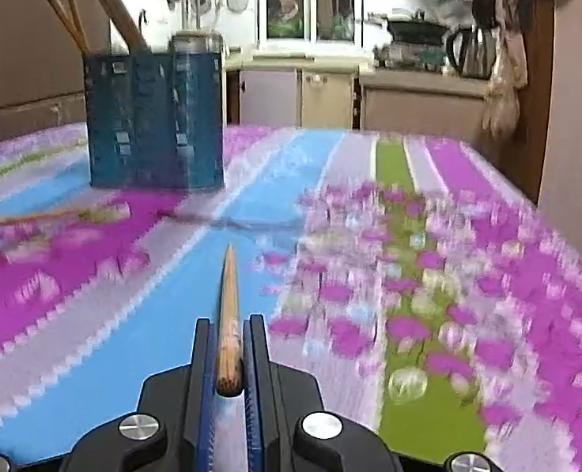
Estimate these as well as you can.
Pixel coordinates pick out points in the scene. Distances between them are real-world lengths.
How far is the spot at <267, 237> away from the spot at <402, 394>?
About 18.6 cm apart.

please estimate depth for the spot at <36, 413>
Close to 16.6 cm.

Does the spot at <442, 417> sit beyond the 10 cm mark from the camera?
yes

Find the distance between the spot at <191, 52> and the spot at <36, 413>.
That's roughly 34.1 cm.

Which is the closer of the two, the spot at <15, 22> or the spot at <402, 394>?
The closer one is the spot at <402, 394>.

